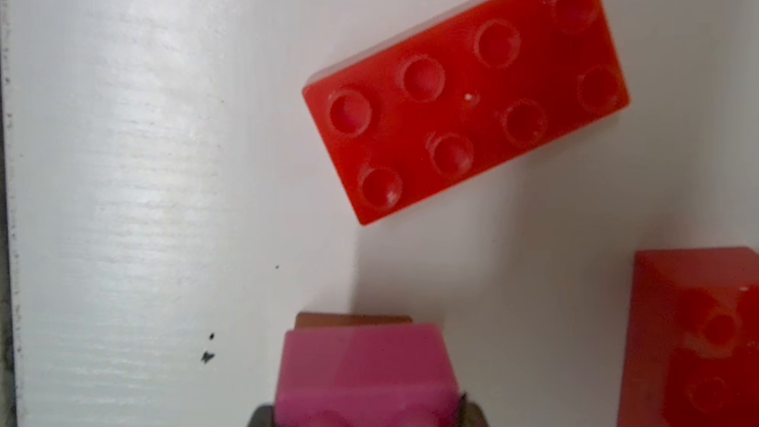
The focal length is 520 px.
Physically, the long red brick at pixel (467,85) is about 64 mm in length.
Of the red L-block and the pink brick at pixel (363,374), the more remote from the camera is the red L-block.
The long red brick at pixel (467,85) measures 32 mm across.
